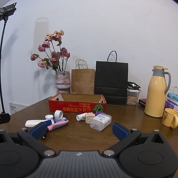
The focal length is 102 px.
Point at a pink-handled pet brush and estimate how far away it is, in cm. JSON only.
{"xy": [58, 125], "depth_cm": 41.0}
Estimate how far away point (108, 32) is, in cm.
75.0
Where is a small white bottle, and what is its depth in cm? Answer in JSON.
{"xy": [80, 117], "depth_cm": 48.1}
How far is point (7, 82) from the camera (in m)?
1.180
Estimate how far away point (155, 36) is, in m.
0.627
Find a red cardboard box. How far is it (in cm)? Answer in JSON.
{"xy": [77, 107], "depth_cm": 57.1}
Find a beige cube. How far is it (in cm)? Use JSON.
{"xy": [90, 117], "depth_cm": 45.9}
